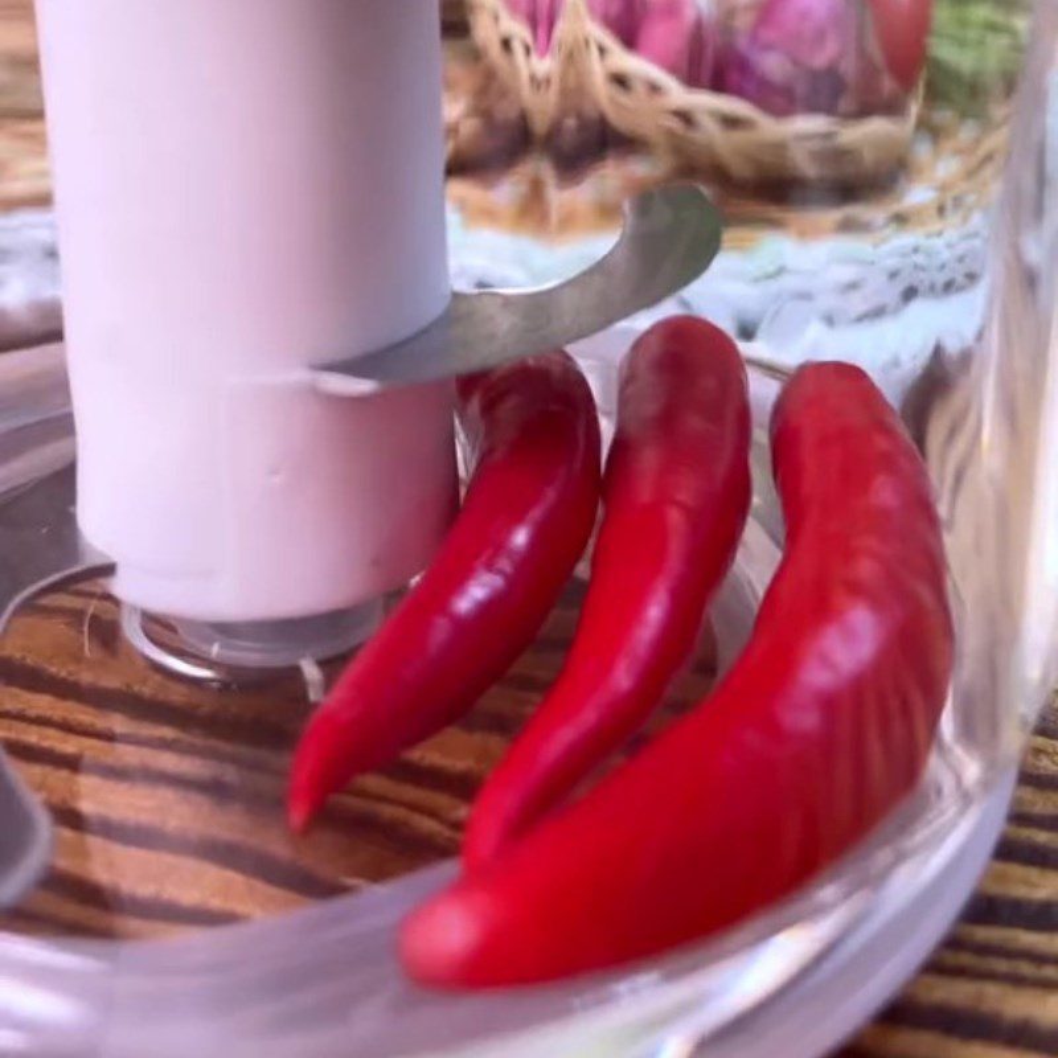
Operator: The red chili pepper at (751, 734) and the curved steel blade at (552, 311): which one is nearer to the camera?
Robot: The red chili pepper sits closer.
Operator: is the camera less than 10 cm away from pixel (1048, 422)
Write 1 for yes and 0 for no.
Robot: 0
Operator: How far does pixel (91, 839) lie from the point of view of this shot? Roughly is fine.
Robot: Close to 15 cm.
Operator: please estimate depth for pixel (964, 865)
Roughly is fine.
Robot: It's 14 cm away.
